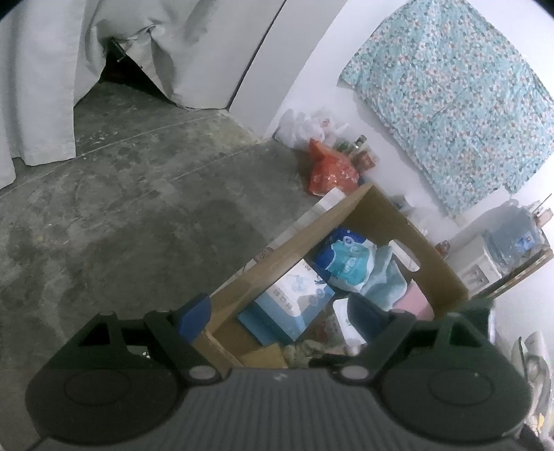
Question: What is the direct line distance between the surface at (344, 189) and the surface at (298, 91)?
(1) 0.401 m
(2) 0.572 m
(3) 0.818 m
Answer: 2

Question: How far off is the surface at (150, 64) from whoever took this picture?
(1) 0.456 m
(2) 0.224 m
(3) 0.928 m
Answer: 3

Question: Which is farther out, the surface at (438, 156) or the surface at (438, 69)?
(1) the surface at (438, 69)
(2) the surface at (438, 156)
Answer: 2

